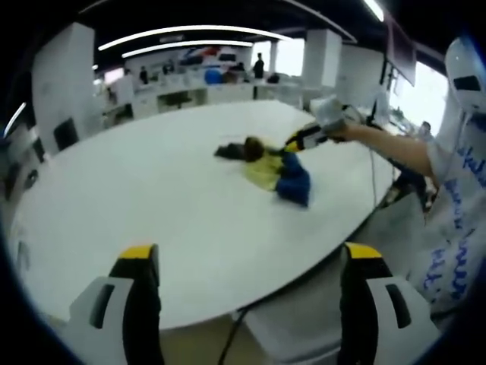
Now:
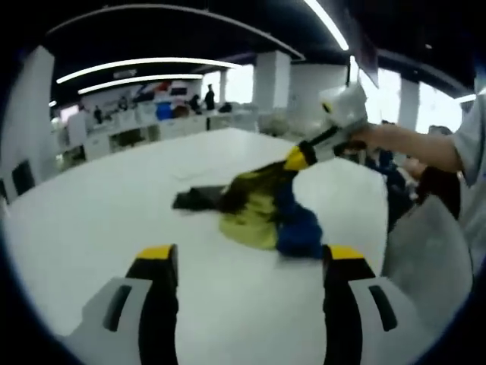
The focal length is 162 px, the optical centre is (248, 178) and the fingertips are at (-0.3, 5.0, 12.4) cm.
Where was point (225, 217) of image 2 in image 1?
[248, 165]
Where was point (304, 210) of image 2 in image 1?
[303, 170]
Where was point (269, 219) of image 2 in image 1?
[277, 171]
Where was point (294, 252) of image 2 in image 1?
[286, 195]
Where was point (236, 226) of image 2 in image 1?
[254, 172]
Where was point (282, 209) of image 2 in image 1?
[288, 166]
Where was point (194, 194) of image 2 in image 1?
[231, 147]
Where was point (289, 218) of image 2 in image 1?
[290, 174]
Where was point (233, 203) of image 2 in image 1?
[254, 157]
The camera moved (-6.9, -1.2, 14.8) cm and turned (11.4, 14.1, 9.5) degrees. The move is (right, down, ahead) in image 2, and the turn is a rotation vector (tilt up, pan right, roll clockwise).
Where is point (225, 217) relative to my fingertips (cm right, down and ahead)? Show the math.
In image 1: (248, 165)
Lens distortion: small
With the camera's turn undone = (248, 165) rotated by (-11.4, -14.1, -9.5) degrees = (208, 201)
Disparity in x = 208 - 225 = -17 px
Pixels from centre = 208 - 248 = -40 px
Depth = (focal length * move right - pixels from centre * move ahead) / disparity = (162 * (-6.9) - (-40) * 14.8) / (-17) = (-1117.8 - (-592)) / (-17) = -525.8 / (-17) = 30.9 cm
Right of the camera = (x - centre x) * depth / focal length = (225 - 248) * 30.9 / 162 = -4.4 cm
Down from the camera = (y - centre y) * depth / focal length = (217 - 178) * 30.9 / 162 = 7.4 cm
Offset = (right, down, depth) - fingertips = (-4.4, 7.4, 30.9) - (-0.3, 5.0, 12.4) = (-4.1, 2.4, 18.5) cm
Would closing now pinch that exact spot? no
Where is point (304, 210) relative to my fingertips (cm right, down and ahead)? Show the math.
In image 1: (303, 170)
Lens distortion: small
With the camera's turn undone = (303, 170) rotated by (-11.4, -14.1, -9.5) degrees = (262, 197)
Disparity in x = 262 - 304 = -42 px
Pixels from centre = 262 - 248 = 14 px
Depth = (focal length * move right - pixels from centre * move ahead) / disparity = (162 * (-6.9) - 14 * 14.8) / (-42) = (-1117.8 - 207.2) / (-42) = -1325 / (-42) = 31.5 cm
Right of the camera ~ 11.4 cm
Down from the camera ~ 6.5 cm
Offset = (right, down, depth) - fingertips = (11.4, 6.5, 31.5) - (-0.3, 5.0, 12.4) = (11.7, 1.5, 19.1) cm
Would closing now pinch that exact spot? no
